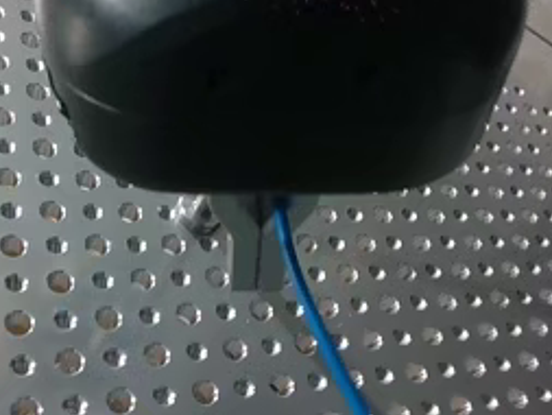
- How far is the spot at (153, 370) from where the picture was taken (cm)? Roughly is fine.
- Around 21 centimetres.
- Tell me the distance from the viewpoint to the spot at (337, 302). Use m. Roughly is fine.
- Depth: 0.26 metres.
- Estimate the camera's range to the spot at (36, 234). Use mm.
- Roughly 220 millimetres.
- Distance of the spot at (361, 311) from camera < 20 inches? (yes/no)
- Yes
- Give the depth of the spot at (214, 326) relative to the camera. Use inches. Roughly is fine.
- The spot at (214, 326) sits about 9 inches away.
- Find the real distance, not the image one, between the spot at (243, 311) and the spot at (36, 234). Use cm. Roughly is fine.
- ~8 centimetres
